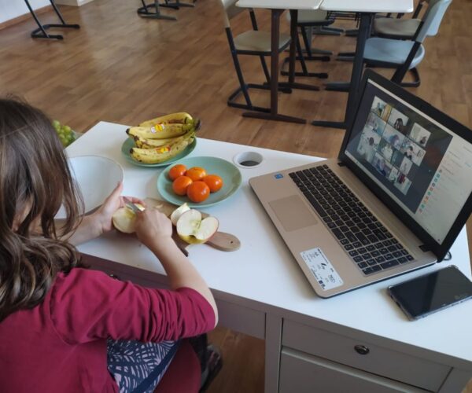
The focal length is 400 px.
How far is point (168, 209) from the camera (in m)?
0.83
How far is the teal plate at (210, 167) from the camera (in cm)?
100.4
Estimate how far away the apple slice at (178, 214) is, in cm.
87.6
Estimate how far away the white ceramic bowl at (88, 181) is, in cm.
104.7
